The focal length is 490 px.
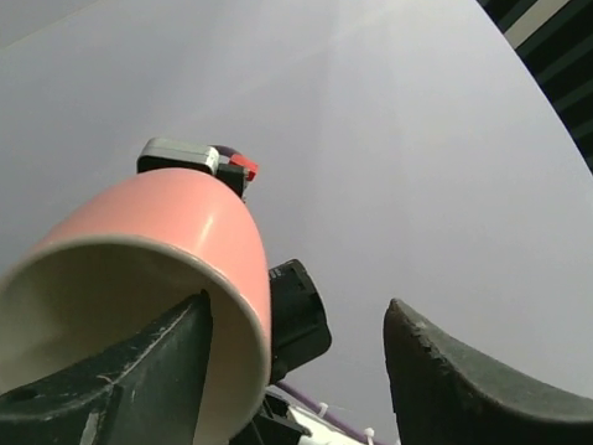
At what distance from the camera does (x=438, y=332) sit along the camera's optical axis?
0.111m

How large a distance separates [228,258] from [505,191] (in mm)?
728

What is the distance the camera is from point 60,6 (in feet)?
2.470

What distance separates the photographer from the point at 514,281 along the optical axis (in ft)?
2.457

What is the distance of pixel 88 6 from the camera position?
76.5cm

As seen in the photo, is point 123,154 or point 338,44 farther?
point 338,44

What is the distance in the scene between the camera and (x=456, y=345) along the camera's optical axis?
103 mm

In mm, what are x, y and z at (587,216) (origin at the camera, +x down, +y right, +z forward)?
(-10, 480, 792)

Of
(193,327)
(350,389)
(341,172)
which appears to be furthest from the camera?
(341,172)

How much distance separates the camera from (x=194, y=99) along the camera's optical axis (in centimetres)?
74.8

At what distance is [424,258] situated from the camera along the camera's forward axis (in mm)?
735

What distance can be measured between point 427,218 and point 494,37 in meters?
0.341

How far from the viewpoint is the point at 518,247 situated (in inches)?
29.91

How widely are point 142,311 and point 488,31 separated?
81.7 cm

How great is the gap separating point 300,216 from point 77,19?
0.460 m

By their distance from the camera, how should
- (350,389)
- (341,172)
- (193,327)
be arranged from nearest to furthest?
(193,327), (350,389), (341,172)

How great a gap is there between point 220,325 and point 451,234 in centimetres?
63.6

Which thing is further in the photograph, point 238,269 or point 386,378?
point 386,378

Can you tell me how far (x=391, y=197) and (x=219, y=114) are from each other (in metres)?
0.290

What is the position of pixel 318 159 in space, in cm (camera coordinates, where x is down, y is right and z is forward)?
(-9.5, 3.4, 74.2)

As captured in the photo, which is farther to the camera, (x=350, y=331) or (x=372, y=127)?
(x=372, y=127)

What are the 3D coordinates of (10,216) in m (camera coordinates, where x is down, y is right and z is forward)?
(-0.009, -0.406, 0.688)

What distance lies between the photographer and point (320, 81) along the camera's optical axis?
766 millimetres
